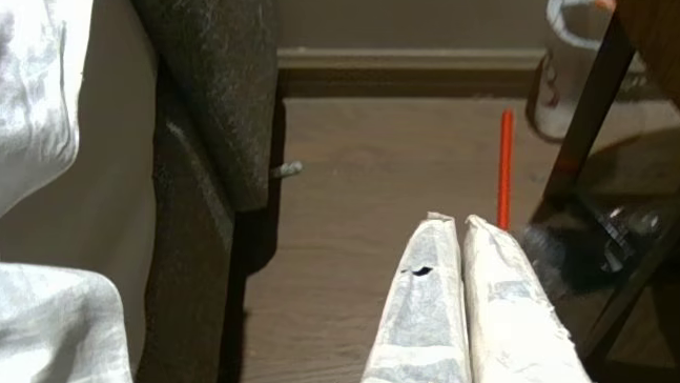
Question: Which one is closer to the lens, the point at (x=205, y=184) or the point at (x=65, y=159), in this image?
Answer: point at (x=65, y=159)

Question: quick check: the point at (x=673, y=2) or the point at (x=200, y=33) closer to cam?
Answer: point at (x=673, y=2)

Question: How far would I have to move to get from the point at (x=205, y=184) to the point at (x=158, y=163) in a straight line? I need it in cm. Number only.
Answer: 10.7

Question: What depth would a depth sensor at the camera report for the point at (x=250, y=101)? I need it in cm. Number only.
Answer: 66.0

Question: In three-dimensional space, how far apart are the point at (x=673, y=2) and the point at (x=65, y=159)? I need it in cm. Number only.
Answer: 28.9

